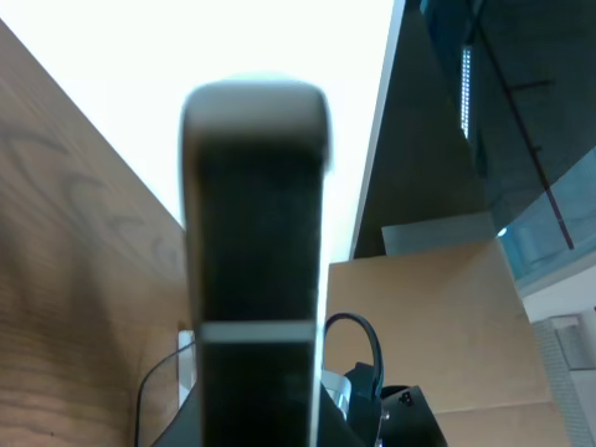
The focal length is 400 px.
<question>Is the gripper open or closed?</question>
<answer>I can't tell for certain, because a blurry dark object close to the camera blocks the view.</answer>
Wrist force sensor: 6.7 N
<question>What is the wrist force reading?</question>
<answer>The wrist force sensor reads 6.7 N.</answer>
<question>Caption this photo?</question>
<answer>A blurry dark bar close to the camera, in front of a wood-grain surface, a bright white panel and some cables.</answer>
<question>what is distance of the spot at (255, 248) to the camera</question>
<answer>about 4.6 centimetres</answer>
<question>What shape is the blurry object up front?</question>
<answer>It is a long, upright bar with rounded top corners.</answer>
